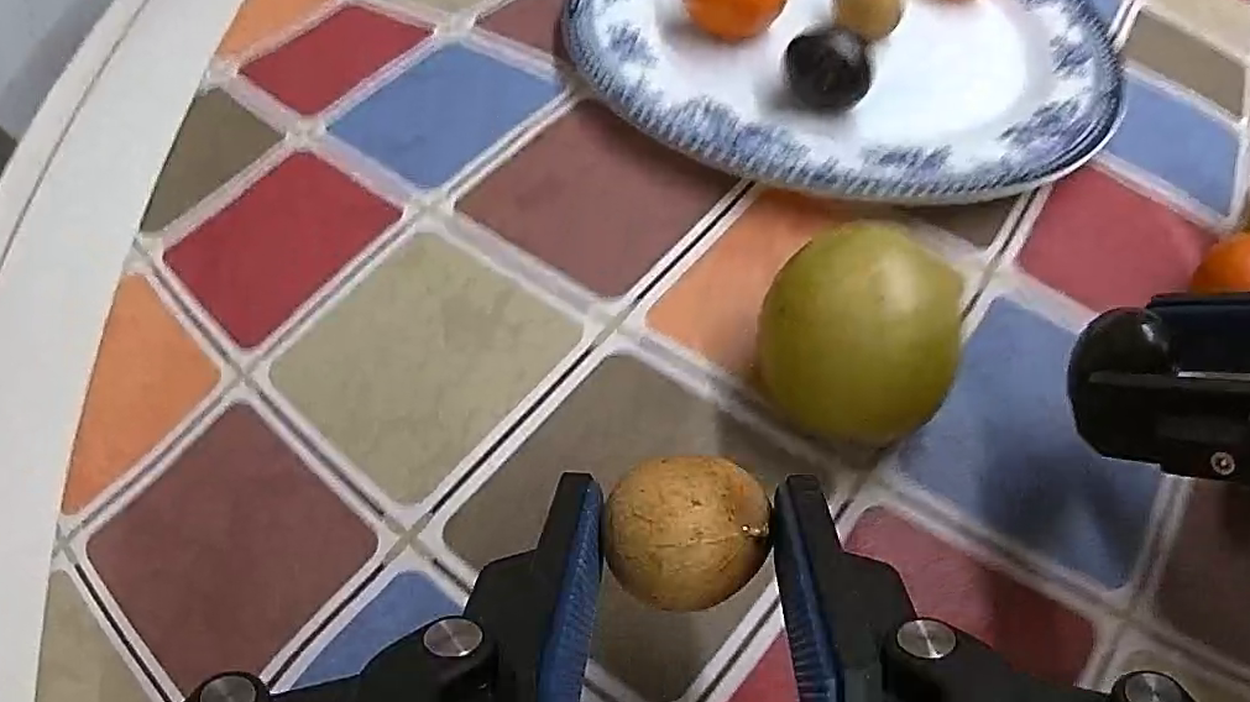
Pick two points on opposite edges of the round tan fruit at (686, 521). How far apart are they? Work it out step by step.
True span ≈ 2.4 cm
Opposite edges: (686, 456), (686, 611)
Apparent span = 611 − 456 = 155 px
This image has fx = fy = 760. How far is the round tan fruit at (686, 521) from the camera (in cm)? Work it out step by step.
Distance from the camera = focal length × true span ÷ apparent span = 760 × 2.4 ÷ 155 = 11.8 cm
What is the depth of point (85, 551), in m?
0.15
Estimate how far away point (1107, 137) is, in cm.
22.6
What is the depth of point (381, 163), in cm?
24.0
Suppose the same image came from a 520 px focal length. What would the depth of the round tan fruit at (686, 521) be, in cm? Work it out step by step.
Distance from the camera = focal length × true span ÷ apparent span = 520 × 2.4 ÷ 155 = 8.1 cm
